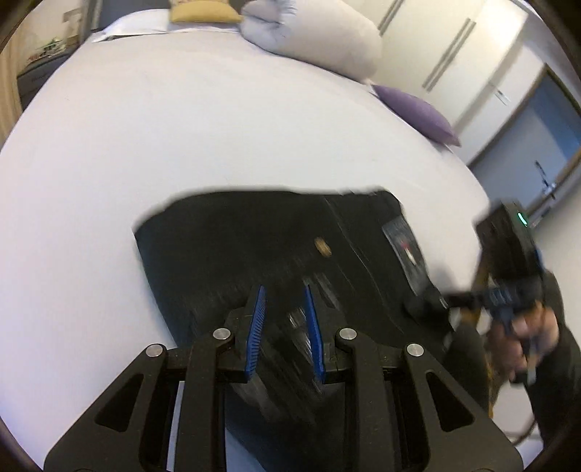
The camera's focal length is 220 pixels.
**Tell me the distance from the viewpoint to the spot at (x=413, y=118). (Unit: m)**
0.760

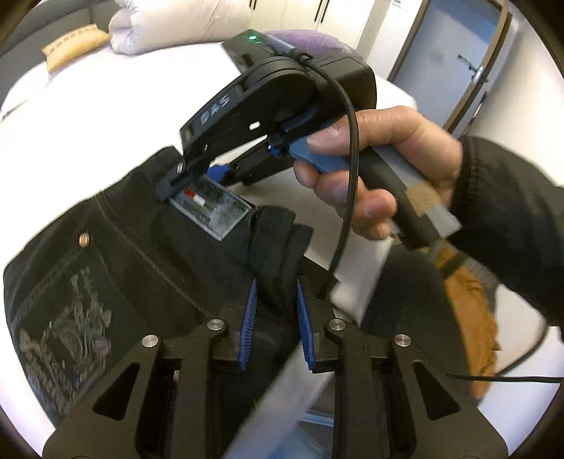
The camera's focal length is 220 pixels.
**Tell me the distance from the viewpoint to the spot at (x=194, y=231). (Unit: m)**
0.149

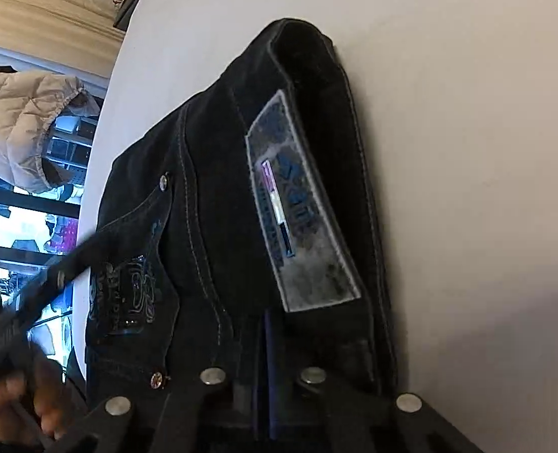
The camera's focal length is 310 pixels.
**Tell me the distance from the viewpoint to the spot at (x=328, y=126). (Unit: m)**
0.121

